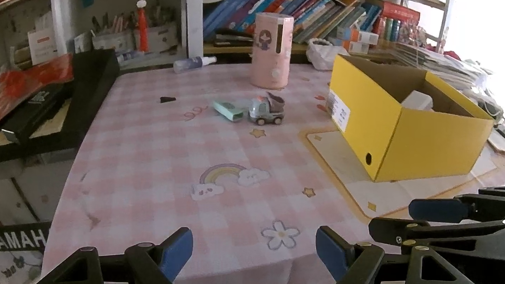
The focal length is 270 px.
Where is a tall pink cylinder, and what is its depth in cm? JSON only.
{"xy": [275, 29], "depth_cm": 48.2}
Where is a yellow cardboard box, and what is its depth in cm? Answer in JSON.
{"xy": [397, 142], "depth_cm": 30.6}
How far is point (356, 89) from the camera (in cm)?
37.8
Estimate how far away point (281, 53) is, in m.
0.52
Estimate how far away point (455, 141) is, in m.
0.32
